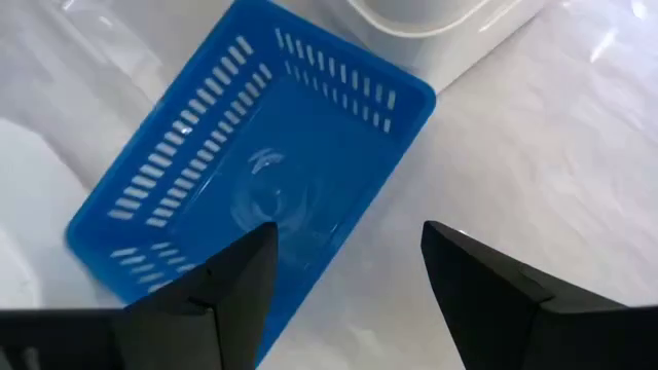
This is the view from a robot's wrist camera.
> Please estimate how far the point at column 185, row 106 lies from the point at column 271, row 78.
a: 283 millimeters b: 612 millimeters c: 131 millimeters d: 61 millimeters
d
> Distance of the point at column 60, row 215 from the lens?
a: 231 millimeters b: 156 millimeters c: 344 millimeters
a
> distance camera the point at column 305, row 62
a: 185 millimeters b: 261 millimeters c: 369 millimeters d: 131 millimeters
a
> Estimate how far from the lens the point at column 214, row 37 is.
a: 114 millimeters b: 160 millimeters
b
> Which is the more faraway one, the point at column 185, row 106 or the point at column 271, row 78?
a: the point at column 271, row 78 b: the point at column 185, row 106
a
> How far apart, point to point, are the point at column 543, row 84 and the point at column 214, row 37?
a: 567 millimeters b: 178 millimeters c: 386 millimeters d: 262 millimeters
b
